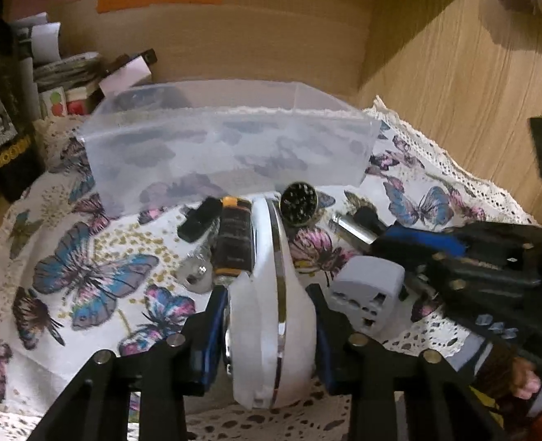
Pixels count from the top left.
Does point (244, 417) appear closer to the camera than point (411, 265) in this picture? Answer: yes
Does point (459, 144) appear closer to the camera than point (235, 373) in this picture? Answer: no
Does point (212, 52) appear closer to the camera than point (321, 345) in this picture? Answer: no
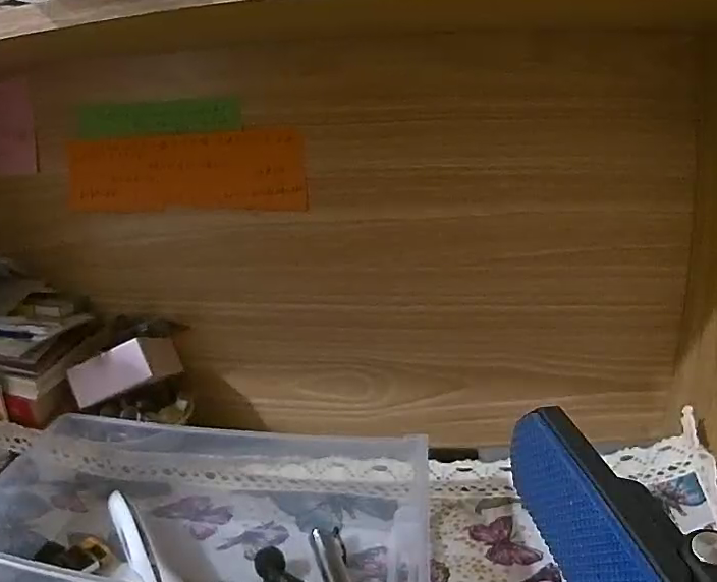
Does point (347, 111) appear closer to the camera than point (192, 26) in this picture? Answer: no
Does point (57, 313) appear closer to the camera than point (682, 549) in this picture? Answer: no
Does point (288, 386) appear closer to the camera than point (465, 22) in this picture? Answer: no
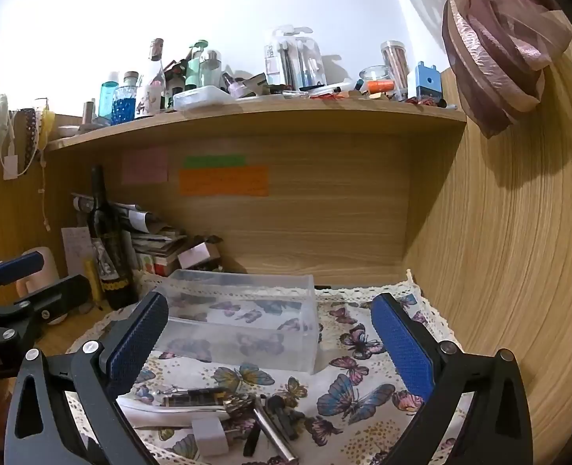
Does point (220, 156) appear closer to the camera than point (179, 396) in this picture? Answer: no
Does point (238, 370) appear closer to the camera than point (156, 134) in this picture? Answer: yes
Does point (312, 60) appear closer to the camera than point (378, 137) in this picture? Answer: yes
